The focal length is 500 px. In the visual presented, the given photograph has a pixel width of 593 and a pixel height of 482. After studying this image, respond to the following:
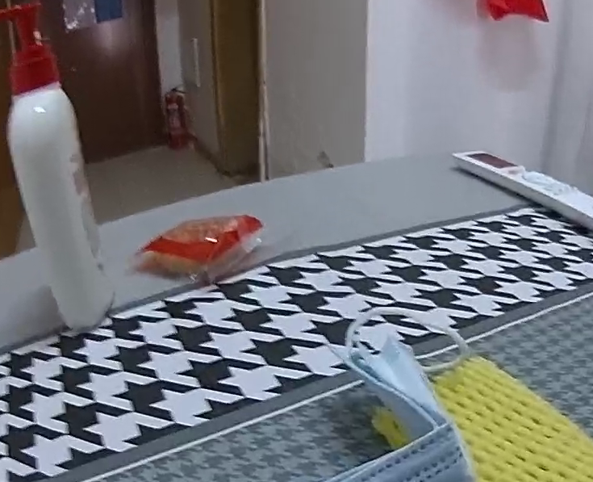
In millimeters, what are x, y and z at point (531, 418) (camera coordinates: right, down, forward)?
(100, 73, 184)

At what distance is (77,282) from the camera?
276mm

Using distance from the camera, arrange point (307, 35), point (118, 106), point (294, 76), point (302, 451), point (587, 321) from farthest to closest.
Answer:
point (118, 106), point (294, 76), point (307, 35), point (587, 321), point (302, 451)

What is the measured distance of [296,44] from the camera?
1665 mm

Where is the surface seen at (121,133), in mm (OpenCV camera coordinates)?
(-1323, -862, 3572)

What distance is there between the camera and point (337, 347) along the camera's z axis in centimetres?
25.7

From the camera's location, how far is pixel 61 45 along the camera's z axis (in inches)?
122.63

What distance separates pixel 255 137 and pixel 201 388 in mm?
2649

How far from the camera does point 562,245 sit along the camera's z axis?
35.4 cm

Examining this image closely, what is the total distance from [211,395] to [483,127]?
1.496 m

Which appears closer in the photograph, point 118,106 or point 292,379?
point 292,379

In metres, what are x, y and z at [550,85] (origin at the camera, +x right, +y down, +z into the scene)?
(0.855, -0.596, 1.540)

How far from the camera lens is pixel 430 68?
1.353m

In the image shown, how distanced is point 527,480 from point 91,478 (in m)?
0.183

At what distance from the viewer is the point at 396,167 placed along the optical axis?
518 millimetres

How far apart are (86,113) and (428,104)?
9.288 feet

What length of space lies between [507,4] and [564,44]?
38.9cm

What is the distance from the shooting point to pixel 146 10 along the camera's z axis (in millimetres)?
3272

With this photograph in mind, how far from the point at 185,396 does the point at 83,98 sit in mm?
3654

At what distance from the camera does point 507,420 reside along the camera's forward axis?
18.5 centimetres

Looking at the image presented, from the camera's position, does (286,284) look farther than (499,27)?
No

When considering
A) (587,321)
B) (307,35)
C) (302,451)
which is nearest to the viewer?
(302,451)
